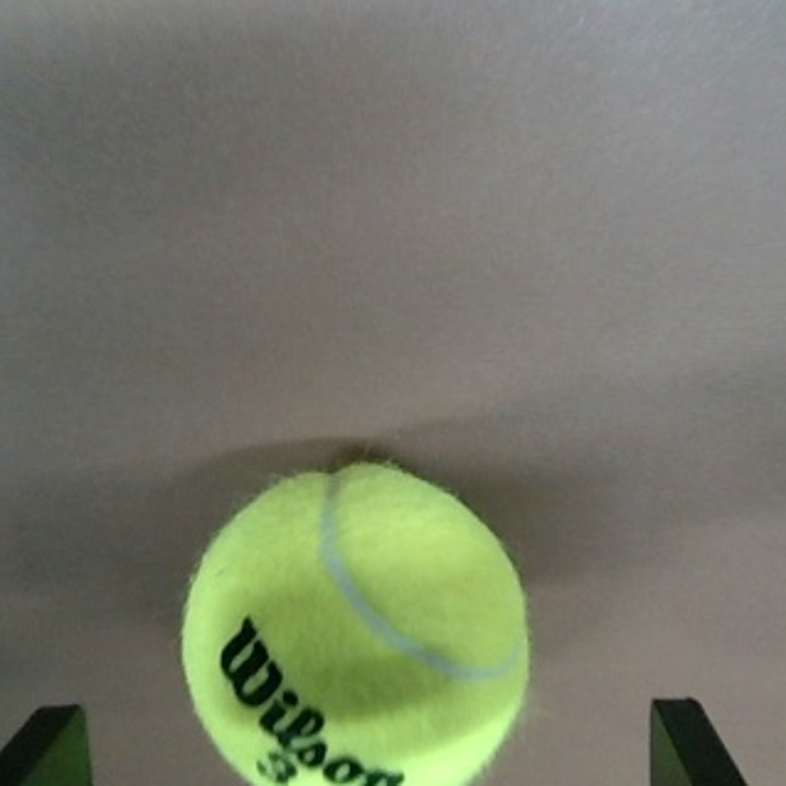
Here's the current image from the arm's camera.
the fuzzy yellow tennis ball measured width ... 2.6 inches
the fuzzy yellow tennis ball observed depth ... 6.3 inches
